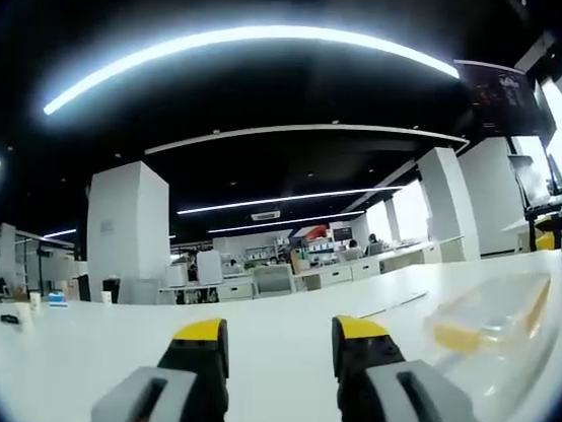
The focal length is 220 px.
Q: how far away is the spot at column 312, row 48 from the camera in this shot
Round it.
A: ~6 ft
Q: Need depth of the spot at column 157, row 199 from the camera. Round it.
A: ~10 ft
Q: The spot at column 172, row 194 is it farther from camera than the spot at column 296, row 354? (yes/no)
A: Yes
Q: What distance separates the spot at column 360, row 222 from the camera? Round it.
A: ~17 ft
